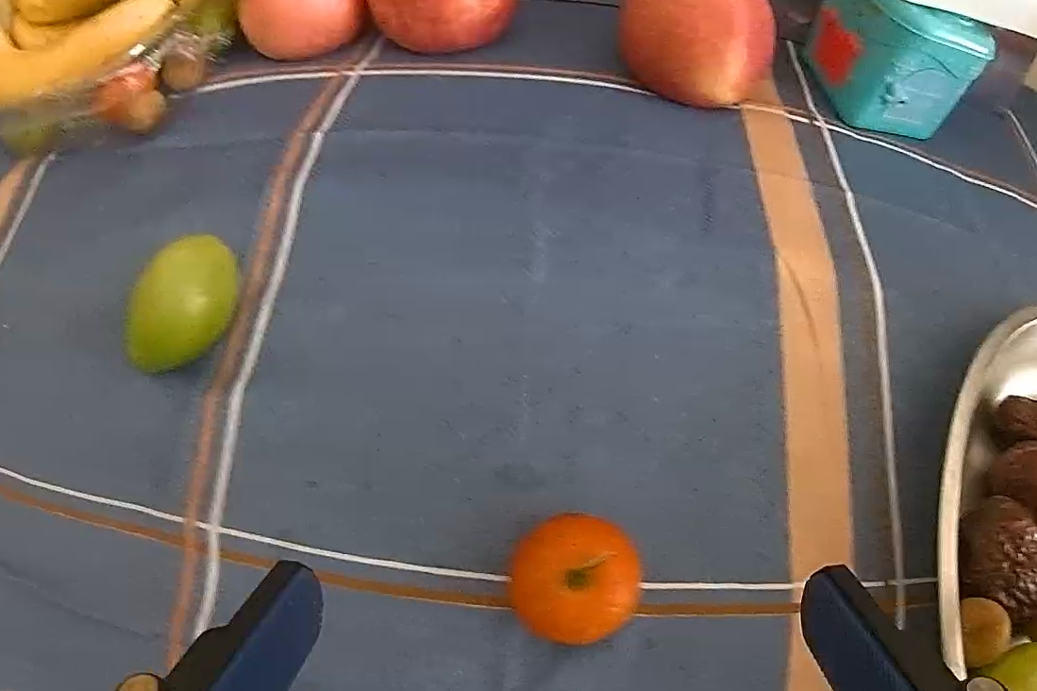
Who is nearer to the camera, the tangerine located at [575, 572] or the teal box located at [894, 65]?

That's the tangerine.

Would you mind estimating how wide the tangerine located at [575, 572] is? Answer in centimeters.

My estimate is 3.4 cm.

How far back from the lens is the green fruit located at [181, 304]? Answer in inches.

Estimated at 6.3 in.

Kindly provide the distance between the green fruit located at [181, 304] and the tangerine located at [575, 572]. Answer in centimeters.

Just about 14.9 cm.

